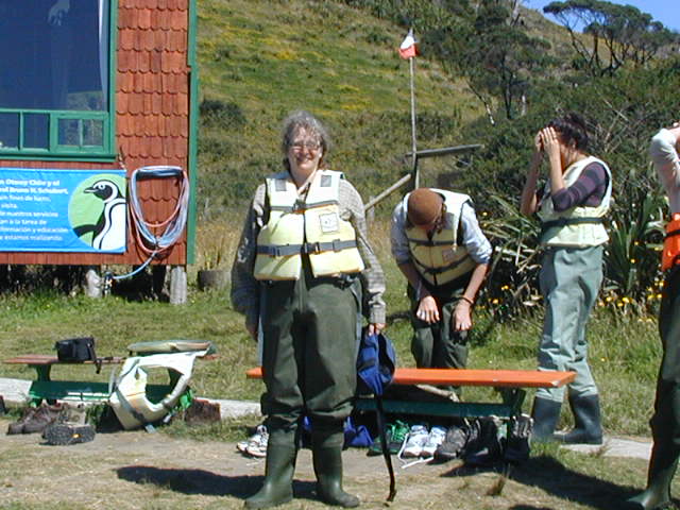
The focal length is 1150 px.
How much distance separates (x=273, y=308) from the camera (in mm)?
5379

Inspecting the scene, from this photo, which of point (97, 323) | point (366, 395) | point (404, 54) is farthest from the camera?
point (404, 54)

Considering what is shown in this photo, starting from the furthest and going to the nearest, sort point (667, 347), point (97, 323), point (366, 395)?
point (97, 323) > point (366, 395) > point (667, 347)

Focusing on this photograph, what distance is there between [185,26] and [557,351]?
29.5ft

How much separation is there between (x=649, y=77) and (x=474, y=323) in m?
3.87

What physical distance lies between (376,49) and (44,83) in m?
51.5

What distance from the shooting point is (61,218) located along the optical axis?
13.8 metres

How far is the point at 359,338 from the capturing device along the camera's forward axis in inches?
222

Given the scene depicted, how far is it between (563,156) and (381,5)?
218ft

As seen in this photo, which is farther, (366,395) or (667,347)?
(366,395)

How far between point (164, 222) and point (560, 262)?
8.42 metres

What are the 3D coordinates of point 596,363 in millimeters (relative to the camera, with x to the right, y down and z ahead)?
(2016, 856, 9055)

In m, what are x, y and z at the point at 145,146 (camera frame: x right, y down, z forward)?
(-2.37, -1.33, 14.02)

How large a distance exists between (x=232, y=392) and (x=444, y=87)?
53.6 metres

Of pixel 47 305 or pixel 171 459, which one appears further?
pixel 47 305

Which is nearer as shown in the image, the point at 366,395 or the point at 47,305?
the point at 366,395

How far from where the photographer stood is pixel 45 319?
13.2 meters

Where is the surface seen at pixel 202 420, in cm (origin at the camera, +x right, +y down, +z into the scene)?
(-87, 105, 730)

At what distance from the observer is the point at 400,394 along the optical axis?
6754mm

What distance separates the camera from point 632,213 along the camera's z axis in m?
10.2

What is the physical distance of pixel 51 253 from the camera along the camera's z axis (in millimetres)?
13914

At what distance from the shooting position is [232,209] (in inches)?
1272

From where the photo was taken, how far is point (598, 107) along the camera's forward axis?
480 inches
